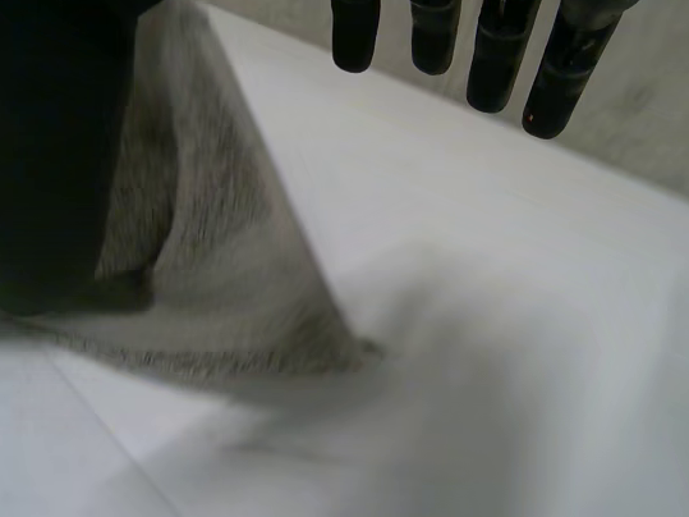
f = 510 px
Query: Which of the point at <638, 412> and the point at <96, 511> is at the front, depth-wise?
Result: the point at <96, 511>
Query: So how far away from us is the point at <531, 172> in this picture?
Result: about 462 mm
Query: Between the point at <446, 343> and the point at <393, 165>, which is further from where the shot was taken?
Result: the point at <393, 165>
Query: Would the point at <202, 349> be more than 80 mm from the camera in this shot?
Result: yes
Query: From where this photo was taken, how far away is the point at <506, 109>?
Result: about 592 mm
